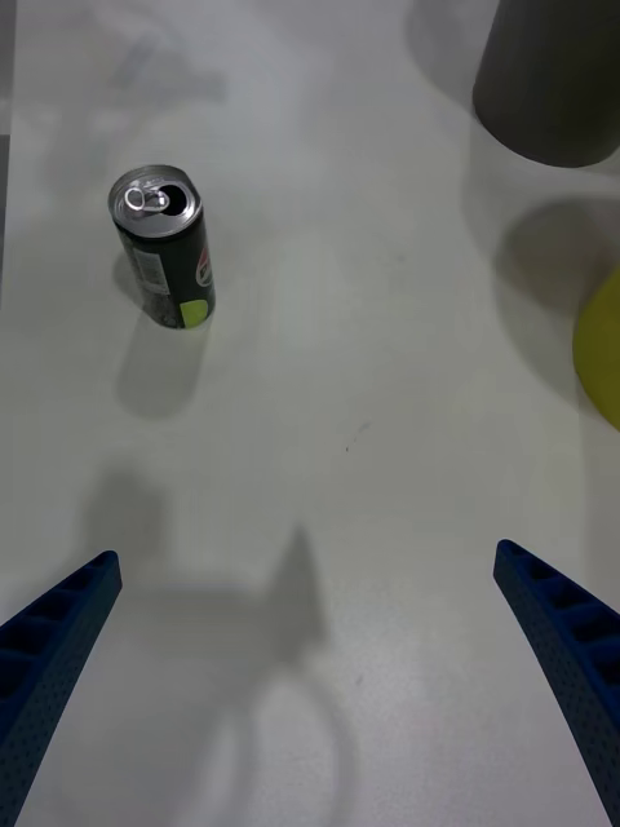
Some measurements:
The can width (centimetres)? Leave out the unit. 4.7
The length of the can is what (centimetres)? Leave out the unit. 10.8
